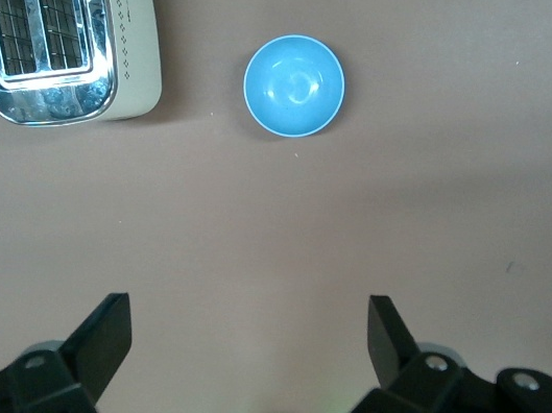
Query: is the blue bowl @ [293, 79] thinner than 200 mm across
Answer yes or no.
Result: yes
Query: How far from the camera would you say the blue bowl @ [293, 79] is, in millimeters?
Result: 572 mm
